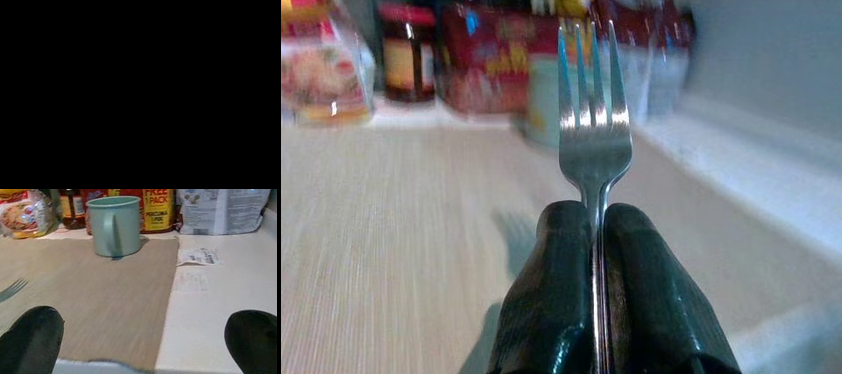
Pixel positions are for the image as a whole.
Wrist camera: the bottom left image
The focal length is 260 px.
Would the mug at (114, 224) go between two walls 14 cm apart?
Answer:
Yes.
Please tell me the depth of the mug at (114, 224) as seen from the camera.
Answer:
Approx. 37.9 cm.
